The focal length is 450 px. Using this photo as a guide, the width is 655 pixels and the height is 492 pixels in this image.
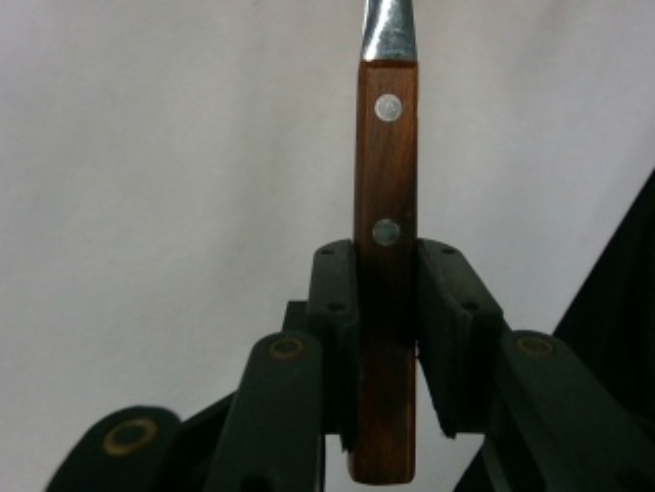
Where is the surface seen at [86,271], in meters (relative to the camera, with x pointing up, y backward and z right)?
(-0.008, -0.138, -0.073)

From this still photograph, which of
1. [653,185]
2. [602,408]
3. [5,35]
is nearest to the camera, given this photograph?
[602,408]

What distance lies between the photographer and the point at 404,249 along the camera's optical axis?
8.8 cm

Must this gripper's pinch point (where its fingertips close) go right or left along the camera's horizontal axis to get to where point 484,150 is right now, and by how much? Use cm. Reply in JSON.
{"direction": "right", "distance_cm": 3.8}

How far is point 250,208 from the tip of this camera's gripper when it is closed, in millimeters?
52

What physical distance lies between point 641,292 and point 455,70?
0.516ft

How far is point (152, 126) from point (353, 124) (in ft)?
0.204

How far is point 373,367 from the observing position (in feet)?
0.296

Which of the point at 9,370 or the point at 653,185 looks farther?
the point at 653,185

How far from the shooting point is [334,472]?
5.59 inches

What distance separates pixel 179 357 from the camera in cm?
14.2

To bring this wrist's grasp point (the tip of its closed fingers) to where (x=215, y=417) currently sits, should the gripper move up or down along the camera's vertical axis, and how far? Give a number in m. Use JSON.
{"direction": "down", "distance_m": 0.018}

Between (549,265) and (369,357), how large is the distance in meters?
0.094

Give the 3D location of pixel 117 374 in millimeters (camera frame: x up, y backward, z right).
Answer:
(-40, -140, -65)

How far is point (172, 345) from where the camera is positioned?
0.141 meters

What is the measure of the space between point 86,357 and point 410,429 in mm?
103

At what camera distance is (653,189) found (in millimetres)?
207

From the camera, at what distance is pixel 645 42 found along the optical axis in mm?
151

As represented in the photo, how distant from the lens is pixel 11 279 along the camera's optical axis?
13.7 cm

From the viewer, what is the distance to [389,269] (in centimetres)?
8.9

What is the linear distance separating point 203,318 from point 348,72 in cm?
9.1

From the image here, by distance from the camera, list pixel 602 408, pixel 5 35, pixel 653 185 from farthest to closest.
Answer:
1. pixel 653 185
2. pixel 5 35
3. pixel 602 408

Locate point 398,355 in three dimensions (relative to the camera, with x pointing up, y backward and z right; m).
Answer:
(-0.022, -0.090, 0.014)

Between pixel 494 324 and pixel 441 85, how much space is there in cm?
10.1

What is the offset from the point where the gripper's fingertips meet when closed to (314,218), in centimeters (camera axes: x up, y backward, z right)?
(1.6, -3.1, -1.9)

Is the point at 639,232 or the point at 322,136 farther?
the point at 639,232

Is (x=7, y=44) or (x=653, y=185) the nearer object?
(x=7, y=44)
